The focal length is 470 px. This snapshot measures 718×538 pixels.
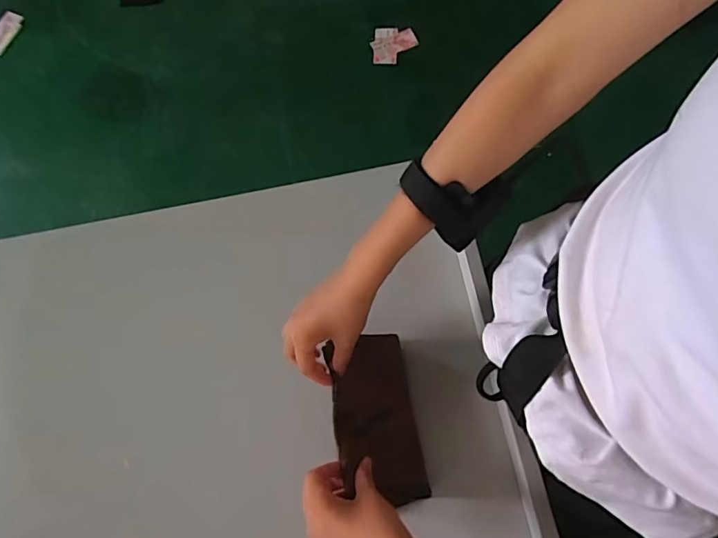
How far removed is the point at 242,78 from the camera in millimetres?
1575

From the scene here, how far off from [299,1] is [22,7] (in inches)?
39.48

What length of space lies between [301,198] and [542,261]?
33.7cm

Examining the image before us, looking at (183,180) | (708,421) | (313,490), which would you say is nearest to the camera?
(708,421)

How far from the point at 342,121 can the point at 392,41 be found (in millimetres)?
334

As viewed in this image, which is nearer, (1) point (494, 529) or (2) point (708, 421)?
(2) point (708, 421)

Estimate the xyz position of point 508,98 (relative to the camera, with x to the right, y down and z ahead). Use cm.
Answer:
(10.1, -11.5, 32.5)

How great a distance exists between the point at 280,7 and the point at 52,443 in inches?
63.54

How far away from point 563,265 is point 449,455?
26.7cm

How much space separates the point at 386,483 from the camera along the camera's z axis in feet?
1.499

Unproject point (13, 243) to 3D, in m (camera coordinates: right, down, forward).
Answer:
(-0.461, -0.035, 0.616)

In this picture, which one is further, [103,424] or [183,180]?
[183,180]

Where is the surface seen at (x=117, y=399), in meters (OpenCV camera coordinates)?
(-0.301, 0.162, 0.581)

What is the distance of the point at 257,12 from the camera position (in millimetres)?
1681

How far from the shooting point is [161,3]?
65.79 inches

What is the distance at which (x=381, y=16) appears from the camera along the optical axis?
169.0cm

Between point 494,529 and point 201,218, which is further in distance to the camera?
point 201,218

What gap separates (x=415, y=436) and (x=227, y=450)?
0.238 m

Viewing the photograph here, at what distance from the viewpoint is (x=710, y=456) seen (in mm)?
247

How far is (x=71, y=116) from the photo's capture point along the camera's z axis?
163.8cm

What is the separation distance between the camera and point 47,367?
606mm

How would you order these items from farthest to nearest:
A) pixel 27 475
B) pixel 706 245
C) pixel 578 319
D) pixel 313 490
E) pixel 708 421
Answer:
pixel 27 475 > pixel 313 490 > pixel 578 319 > pixel 708 421 > pixel 706 245

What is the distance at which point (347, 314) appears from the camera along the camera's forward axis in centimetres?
42.5
